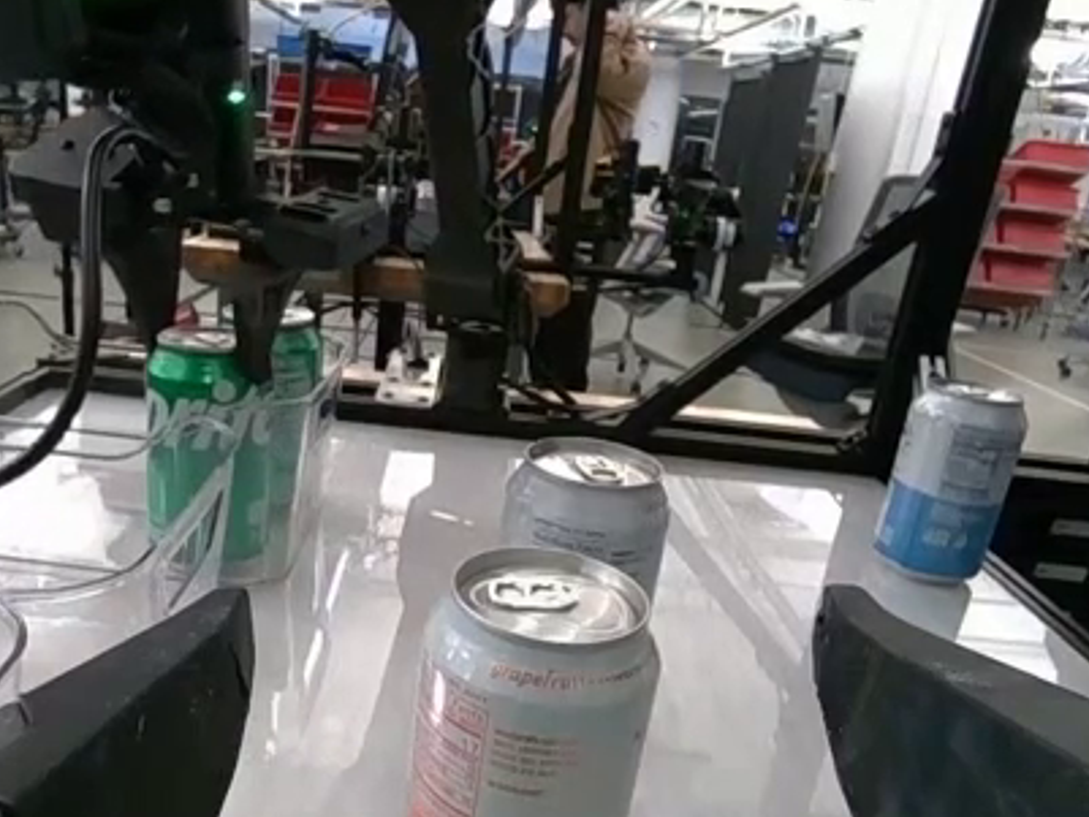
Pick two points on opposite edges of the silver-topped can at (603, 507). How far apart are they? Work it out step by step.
Real size ≈ 6.4 cm
Edges: (513, 476), (667, 530)
Apparent size = √((667 - 513)² + (530 - 476)²) = 163 px
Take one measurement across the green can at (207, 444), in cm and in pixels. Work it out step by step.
Real size ≈ 5.8 cm
Edges: (157, 446), (271, 443)
Apparent size = √((271 - 157)² + (446 - 443)²) = 114 px
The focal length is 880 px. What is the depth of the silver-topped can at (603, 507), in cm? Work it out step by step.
Depth = focal length · real size / apparent size = 880 · 6.4 / 163 = 34.6 cm
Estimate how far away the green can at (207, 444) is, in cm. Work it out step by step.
Depth = focal length · real size / apparent size = 880 · 5.8 / 114 = 44.8 cm
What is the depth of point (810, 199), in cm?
370.9
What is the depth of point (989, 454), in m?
0.556
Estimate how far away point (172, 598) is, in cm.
45.5
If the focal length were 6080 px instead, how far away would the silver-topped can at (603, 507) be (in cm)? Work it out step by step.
Depth = focal length · real size / apparent size = 6080 · 6.4 / 163 = 238.7 cm
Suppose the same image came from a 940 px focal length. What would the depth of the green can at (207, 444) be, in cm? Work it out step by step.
Depth = focal length · real size / apparent size = 940 · 5.8 / 114 = 47.8 cm
